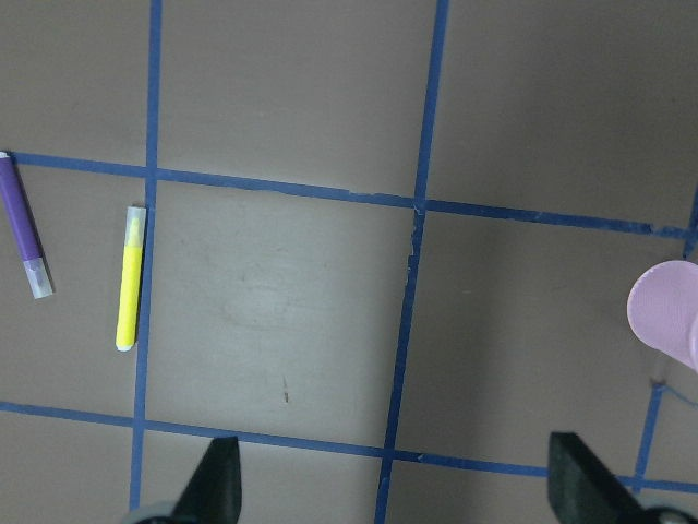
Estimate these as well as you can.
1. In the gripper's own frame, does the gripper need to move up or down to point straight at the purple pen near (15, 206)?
up
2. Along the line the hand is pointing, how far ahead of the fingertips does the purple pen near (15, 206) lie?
29.7 centimeters
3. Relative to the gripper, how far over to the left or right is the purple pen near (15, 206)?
31.4 centimeters to the left
